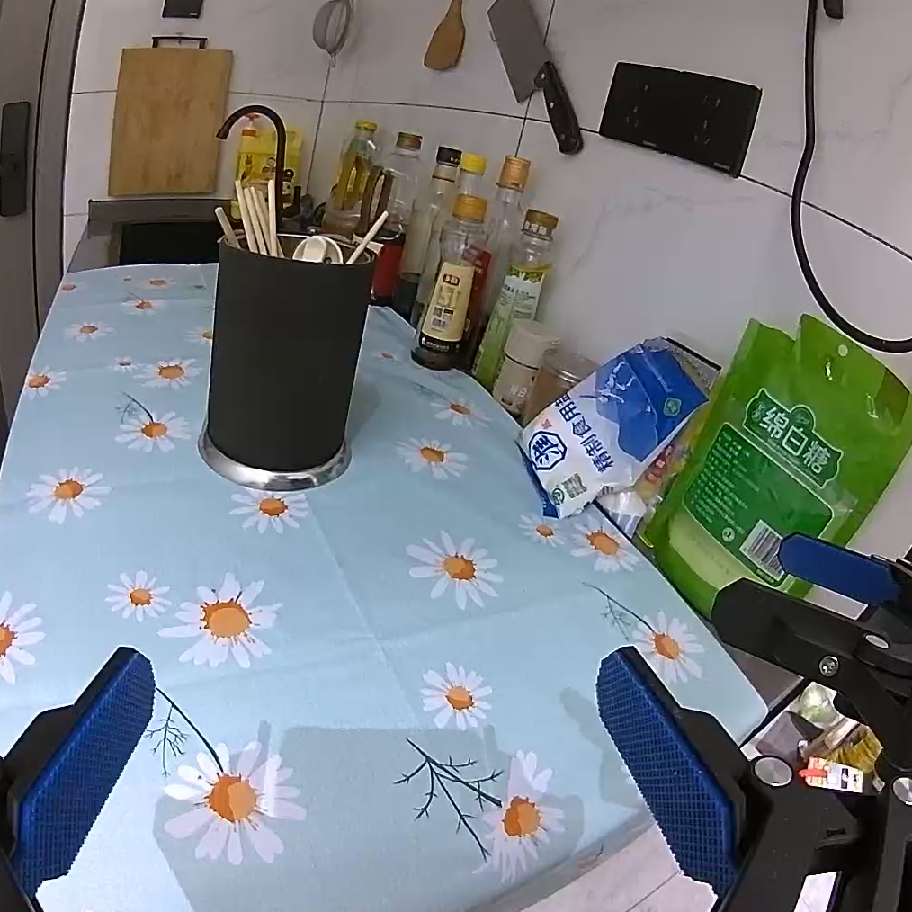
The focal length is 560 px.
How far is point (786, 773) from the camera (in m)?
0.06
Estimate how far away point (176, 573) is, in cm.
31.6
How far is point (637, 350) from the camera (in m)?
0.45
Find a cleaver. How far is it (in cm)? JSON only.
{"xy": [529, 67], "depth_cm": 49.6}
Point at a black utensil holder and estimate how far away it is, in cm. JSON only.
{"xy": [289, 322], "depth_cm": 32.9}
